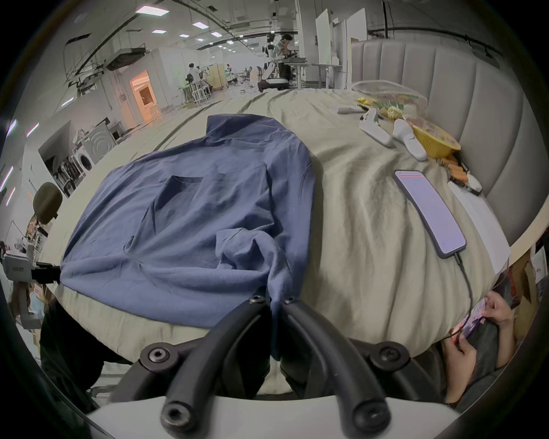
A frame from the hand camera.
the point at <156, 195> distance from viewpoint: 22cm
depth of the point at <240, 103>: 61cm
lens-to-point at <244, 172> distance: 24cm
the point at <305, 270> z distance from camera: 14cm
